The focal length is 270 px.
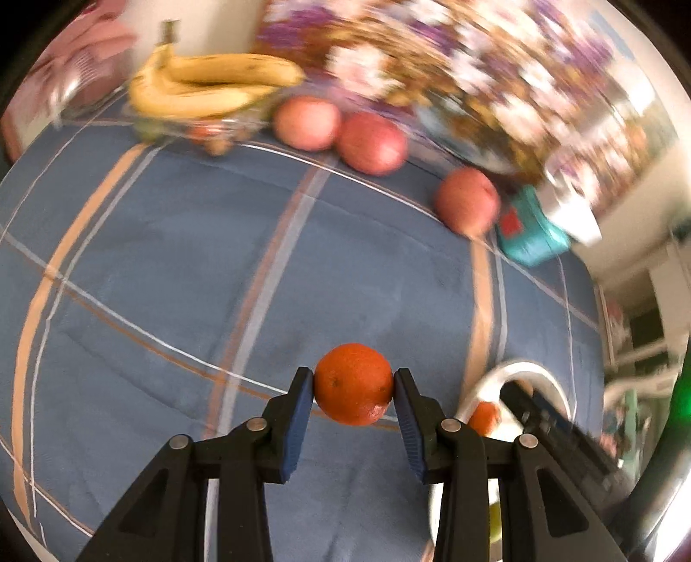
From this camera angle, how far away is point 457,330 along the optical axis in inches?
9.21

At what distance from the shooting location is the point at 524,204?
267 millimetres

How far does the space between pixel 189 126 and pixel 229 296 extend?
0.617 feet

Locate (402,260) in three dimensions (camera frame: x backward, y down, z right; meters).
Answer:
(-0.241, -0.039, 0.049)

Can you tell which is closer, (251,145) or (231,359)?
(231,359)

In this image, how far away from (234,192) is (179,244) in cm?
7.0

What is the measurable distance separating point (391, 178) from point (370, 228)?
0.09 metres

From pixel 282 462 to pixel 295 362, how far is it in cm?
12.2

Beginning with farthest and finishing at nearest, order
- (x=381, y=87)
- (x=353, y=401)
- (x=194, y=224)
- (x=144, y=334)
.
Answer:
(x=381, y=87) > (x=194, y=224) > (x=144, y=334) > (x=353, y=401)

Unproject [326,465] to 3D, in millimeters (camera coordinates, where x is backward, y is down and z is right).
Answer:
(-166, 117, -17)

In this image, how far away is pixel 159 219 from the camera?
7.12 inches

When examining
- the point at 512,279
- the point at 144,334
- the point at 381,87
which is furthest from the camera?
the point at 512,279

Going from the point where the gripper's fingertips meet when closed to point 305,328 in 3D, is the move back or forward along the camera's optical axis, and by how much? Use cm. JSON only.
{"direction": "forward", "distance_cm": 6.5}

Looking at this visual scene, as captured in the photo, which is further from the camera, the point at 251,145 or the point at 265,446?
the point at 251,145

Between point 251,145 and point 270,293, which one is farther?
point 251,145

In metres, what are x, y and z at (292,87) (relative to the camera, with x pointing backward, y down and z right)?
(-0.224, -0.247, -0.065)

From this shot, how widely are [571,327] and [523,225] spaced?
20.9cm

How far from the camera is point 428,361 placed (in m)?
0.22

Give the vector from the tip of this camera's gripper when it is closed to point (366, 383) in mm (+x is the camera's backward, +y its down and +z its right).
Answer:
(23, -1, 7)

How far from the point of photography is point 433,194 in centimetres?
29.8

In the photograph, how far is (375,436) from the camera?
0.18 metres

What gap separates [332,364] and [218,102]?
25.2 cm

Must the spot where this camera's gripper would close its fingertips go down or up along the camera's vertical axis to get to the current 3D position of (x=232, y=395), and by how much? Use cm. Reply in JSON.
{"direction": "down", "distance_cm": 2.9}

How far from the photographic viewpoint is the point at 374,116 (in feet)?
0.76

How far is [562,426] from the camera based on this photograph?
12.3 centimetres

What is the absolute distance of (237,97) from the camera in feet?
0.59

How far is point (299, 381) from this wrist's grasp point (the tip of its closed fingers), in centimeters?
3.4
